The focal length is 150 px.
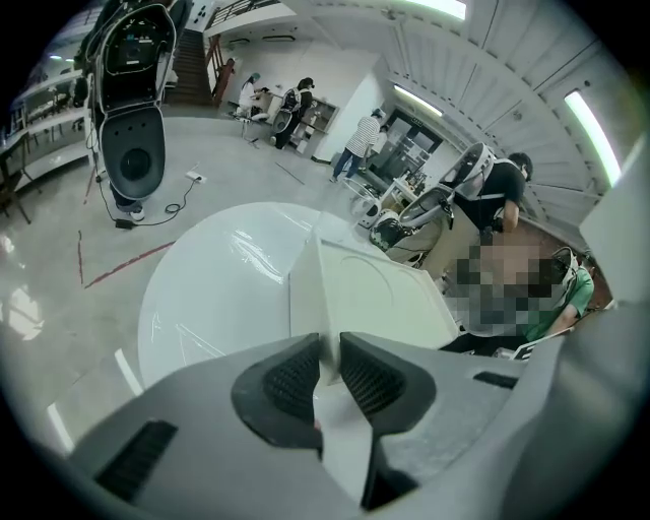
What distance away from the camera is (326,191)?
8.152ft

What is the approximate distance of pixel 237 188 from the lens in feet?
4.512

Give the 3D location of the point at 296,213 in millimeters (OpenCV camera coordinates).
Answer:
(-68, -99, 323)

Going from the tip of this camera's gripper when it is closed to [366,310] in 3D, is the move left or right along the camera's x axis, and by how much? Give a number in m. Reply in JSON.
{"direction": "right", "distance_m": 0.034}

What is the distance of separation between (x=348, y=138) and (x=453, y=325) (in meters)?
4.936

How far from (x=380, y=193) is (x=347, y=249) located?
9.104ft

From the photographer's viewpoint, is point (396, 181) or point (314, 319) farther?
point (396, 181)

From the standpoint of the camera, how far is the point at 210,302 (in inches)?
5.94

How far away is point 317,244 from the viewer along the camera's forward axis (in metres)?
0.164

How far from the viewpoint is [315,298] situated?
0.142 m

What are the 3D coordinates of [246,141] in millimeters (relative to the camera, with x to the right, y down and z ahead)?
(-1559, -2263, 2325)

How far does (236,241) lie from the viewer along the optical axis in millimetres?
215

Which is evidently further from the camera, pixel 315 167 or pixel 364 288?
pixel 315 167

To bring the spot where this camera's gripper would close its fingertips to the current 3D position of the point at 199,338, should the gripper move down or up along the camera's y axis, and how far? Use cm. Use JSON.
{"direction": "down", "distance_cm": 3.0}

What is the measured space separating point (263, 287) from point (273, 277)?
0.073 ft

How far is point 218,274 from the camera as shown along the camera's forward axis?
6.86 inches

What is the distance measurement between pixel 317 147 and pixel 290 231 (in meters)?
3.984

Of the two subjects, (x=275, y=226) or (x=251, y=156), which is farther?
(x=251, y=156)

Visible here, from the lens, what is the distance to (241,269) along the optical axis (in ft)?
0.641

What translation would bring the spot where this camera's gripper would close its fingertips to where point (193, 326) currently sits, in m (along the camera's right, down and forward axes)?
(-0.152, 0.019, 0.016)

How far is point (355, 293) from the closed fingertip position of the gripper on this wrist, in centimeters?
6.3

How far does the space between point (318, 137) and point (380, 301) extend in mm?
4014

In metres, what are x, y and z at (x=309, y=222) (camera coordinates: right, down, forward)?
(-0.040, -0.079, 0.328)

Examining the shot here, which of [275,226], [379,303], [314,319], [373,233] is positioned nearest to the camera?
[314,319]

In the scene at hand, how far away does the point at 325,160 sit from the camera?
376.9cm

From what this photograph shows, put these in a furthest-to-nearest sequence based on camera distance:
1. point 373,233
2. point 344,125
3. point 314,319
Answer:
point 344,125, point 373,233, point 314,319

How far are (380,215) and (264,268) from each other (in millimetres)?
2185
